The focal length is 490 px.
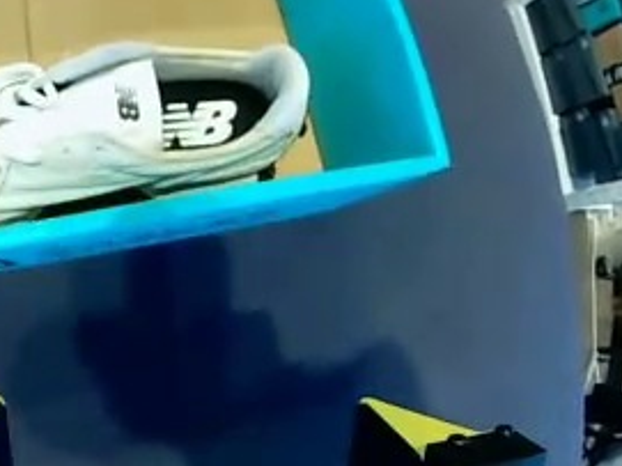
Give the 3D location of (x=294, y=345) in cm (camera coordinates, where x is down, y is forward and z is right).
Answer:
(8.5, 36.1, -1.0)

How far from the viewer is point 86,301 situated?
302mm

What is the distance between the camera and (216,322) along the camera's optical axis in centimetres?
33.9

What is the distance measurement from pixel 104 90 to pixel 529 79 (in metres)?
0.486

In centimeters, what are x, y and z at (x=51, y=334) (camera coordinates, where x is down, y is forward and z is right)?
(7.1, 29.0, -17.3)

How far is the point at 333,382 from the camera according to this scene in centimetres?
37.2

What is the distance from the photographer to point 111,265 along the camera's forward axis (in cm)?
31.2

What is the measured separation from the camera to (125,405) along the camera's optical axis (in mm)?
305

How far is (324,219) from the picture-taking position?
1.255ft

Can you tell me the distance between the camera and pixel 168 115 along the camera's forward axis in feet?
0.967

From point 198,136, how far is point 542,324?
0.407 meters

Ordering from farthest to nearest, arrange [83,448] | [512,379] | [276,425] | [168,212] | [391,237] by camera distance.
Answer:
1. [512,379]
2. [391,237]
3. [276,425]
4. [83,448]
5. [168,212]

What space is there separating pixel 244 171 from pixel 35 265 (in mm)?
159

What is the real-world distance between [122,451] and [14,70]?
10.38 inches

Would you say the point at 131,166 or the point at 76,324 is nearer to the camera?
the point at 131,166

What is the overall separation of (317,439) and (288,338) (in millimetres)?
88

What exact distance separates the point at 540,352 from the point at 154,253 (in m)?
0.411

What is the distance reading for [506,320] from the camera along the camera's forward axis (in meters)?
0.455

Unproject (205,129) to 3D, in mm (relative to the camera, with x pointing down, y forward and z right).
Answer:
(-67, 302, -66)

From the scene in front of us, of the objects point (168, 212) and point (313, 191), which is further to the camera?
point (313, 191)

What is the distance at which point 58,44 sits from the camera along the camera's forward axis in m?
0.307

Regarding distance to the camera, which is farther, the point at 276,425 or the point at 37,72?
the point at 276,425

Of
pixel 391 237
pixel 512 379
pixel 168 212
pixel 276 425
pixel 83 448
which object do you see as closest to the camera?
pixel 168 212
